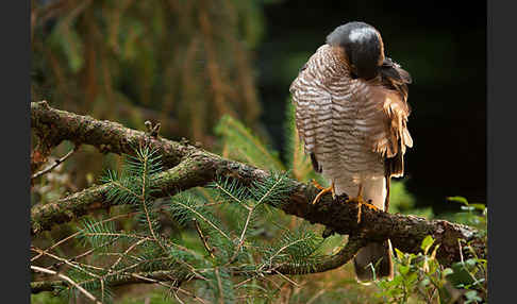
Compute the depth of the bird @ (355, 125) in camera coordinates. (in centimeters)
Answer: around 107.0 centimeters
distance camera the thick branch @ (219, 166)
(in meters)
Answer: around 0.978 meters
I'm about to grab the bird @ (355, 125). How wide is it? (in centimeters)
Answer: around 13.6 centimeters
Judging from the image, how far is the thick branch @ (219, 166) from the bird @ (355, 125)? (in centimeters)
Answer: around 19.4 centimeters
